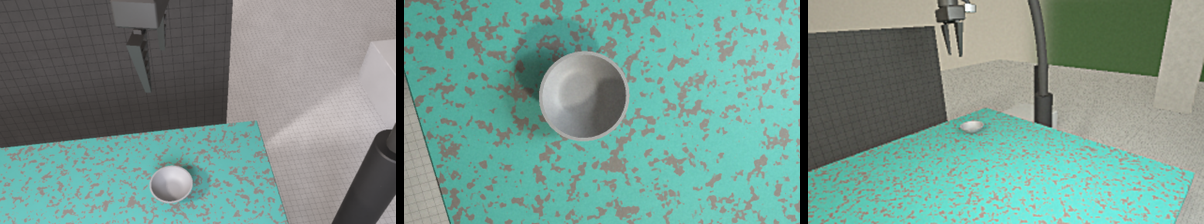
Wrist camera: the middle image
<question>From where this photo was taken, how far away is the bowl at pixel (584, 96)? [centimetres]</question>
<answer>38.7</answer>
<question>I'd like the distance from the camera to the point at (474, 144). [centimetres]</question>
<answer>37.9</answer>
<question>What's the range from the camera to the point at (780, 61)? [centimetres]</question>
<answer>42.1</answer>
